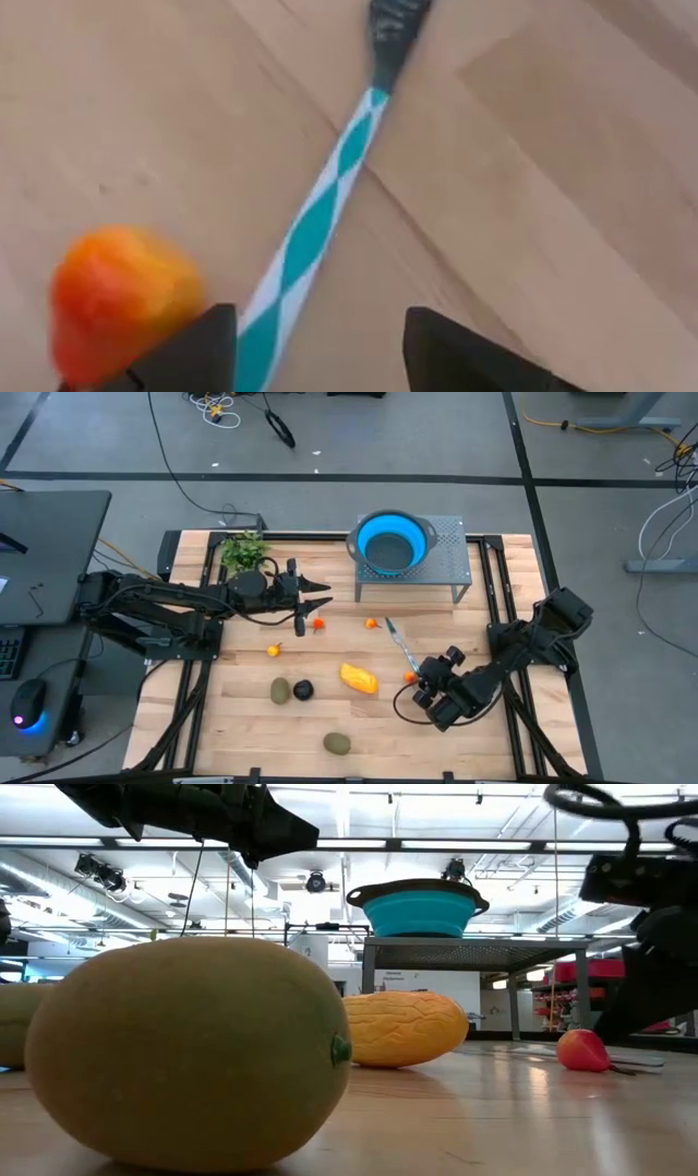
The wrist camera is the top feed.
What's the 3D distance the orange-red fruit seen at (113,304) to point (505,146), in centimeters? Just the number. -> 12.2
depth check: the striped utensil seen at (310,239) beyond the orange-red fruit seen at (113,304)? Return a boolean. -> true
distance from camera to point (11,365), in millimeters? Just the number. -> 107
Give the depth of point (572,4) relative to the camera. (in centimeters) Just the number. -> 20.5
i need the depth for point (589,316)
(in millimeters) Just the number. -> 155
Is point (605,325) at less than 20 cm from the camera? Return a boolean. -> true
